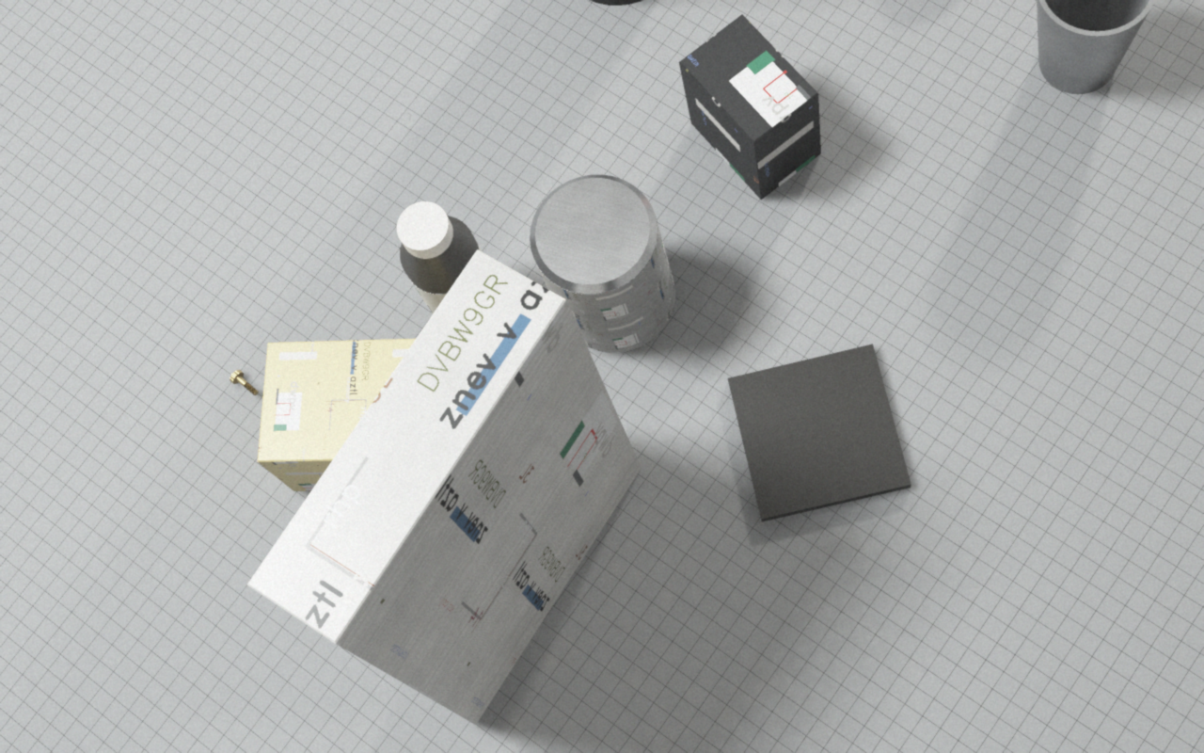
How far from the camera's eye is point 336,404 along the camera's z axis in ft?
3.276

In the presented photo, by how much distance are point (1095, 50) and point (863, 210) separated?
0.550 feet

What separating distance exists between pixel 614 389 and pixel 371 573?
342mm

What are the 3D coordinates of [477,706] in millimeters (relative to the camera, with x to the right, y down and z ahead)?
(-72, 190, 979)

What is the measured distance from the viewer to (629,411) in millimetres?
1045

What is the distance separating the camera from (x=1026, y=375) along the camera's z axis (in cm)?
101.7

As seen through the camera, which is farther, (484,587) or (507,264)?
(507,264)

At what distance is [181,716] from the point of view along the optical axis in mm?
1024

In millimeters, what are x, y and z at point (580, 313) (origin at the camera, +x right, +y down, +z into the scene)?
(-12, -37, 995)

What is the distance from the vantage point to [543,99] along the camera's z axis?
1.123m

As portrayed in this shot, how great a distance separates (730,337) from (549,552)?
0.193 meters

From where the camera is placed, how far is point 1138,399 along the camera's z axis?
1.003m

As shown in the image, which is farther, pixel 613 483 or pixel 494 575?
pixel 613 483

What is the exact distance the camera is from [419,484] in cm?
74.6

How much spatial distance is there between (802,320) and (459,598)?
31.5 cm

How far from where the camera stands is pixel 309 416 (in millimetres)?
999
